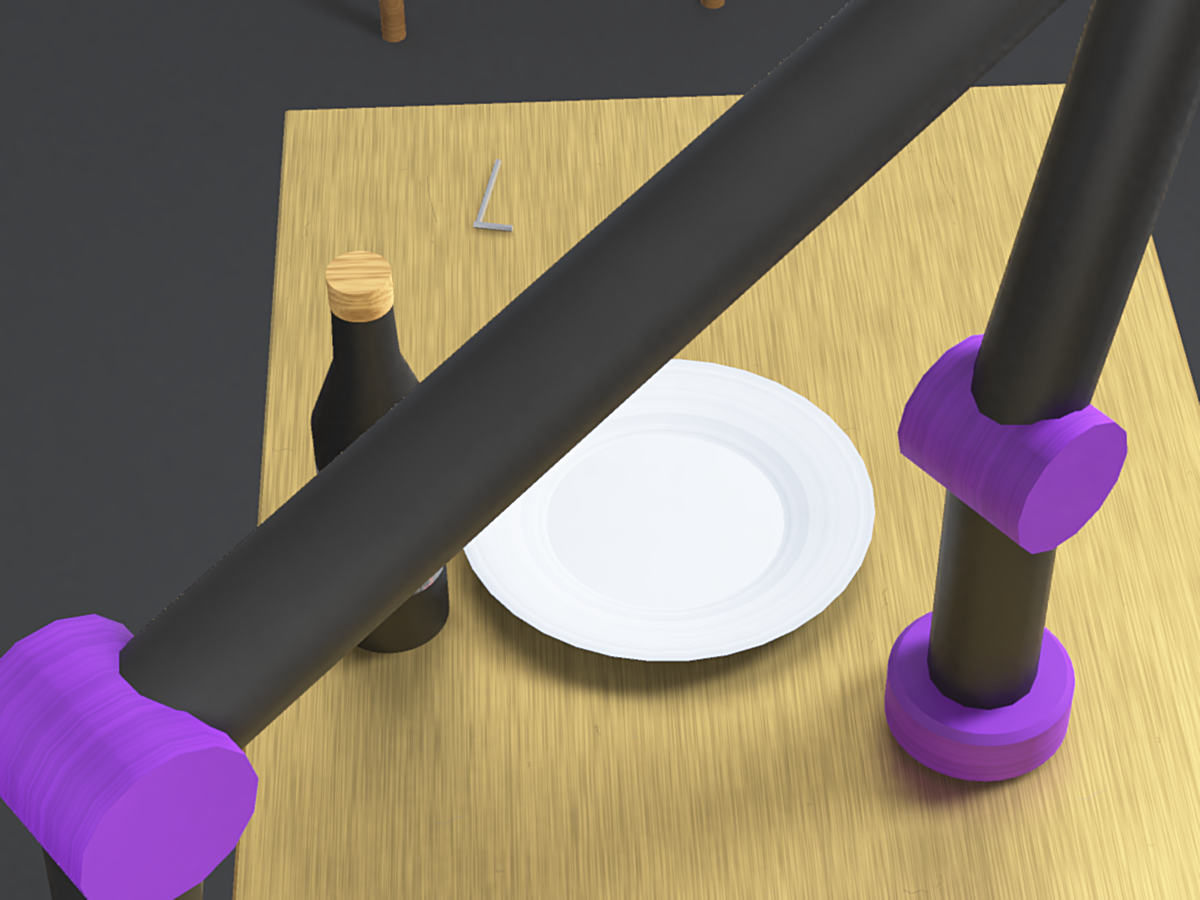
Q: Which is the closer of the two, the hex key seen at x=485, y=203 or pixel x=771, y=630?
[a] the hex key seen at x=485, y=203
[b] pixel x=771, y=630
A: [b] pixel x=771, y=630
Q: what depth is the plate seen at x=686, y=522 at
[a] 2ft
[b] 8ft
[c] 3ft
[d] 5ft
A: [d] 5ft
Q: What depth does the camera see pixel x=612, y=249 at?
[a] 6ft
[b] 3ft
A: [b] 3ft
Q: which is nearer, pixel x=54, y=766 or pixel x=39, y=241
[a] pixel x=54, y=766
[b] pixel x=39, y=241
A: [a] pixel x=54, y=766
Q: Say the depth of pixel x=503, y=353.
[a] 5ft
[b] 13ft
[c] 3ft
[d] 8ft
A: [c] 3ft
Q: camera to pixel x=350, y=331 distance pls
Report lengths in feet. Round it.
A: 4ft
